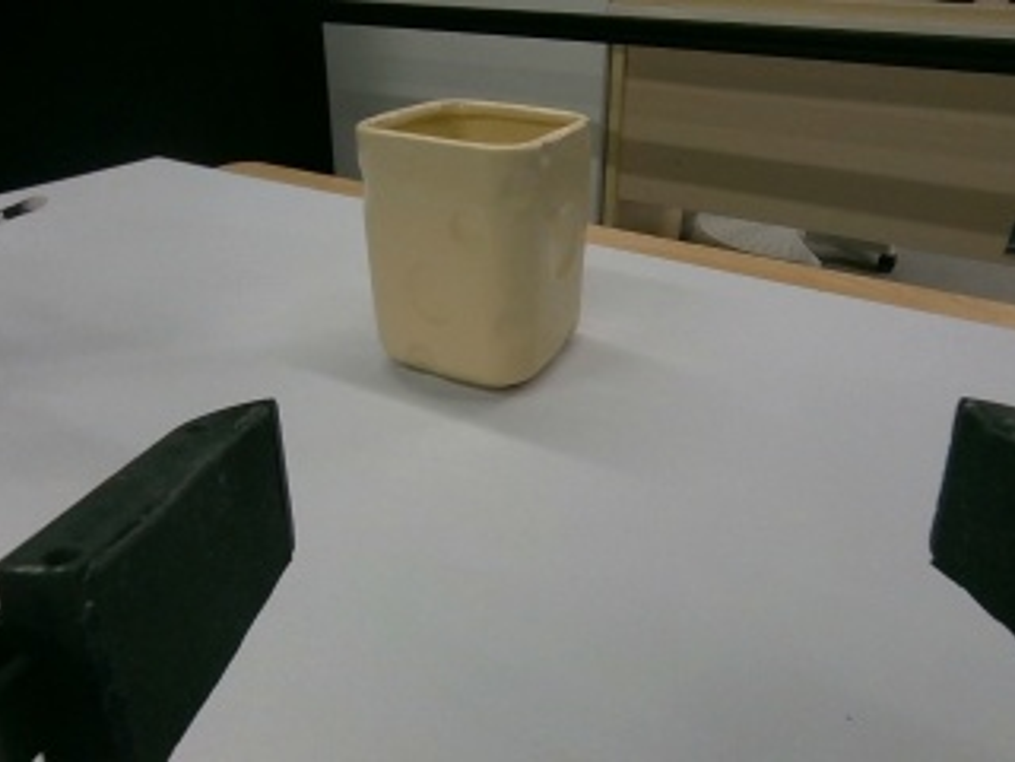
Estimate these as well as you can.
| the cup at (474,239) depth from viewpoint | 26.8 cm |
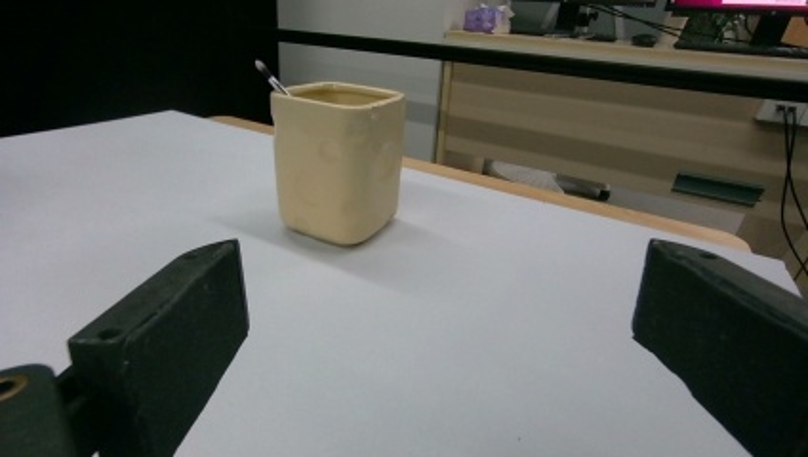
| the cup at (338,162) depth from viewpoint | 28.4 cm |
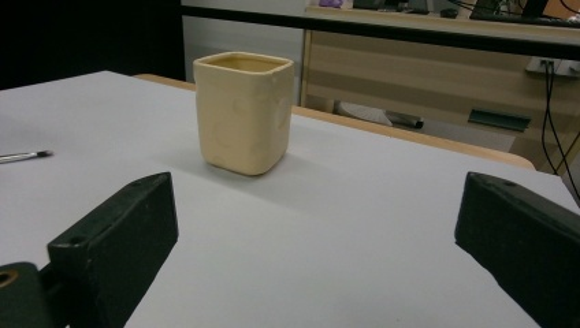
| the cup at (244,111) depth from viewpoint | 26.9 cm |
